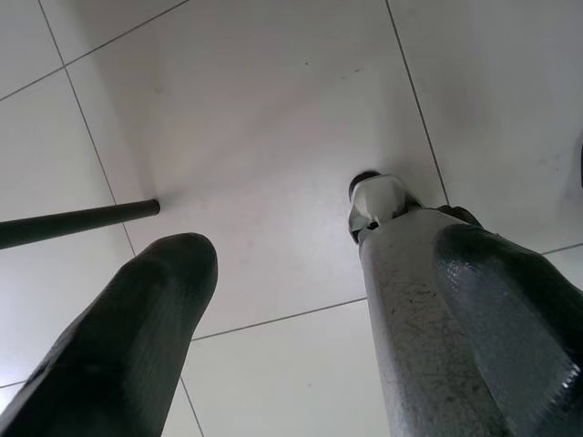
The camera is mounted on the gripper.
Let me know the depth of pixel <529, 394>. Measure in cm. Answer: 7 cm.
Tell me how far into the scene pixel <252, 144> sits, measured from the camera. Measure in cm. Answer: 60 cm.
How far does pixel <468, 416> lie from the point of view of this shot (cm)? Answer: 9 cm.
